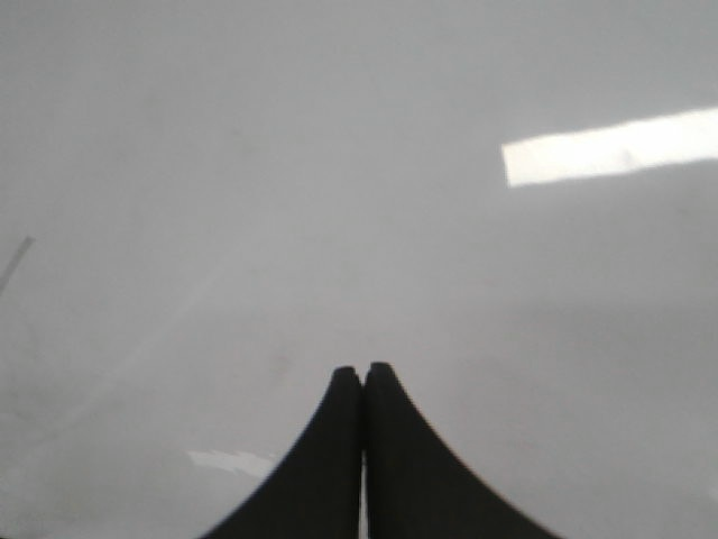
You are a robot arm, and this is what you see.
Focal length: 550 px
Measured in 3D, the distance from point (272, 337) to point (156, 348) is 0.071 m.
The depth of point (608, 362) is 0.180 m.
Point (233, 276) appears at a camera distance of 0.264 m.
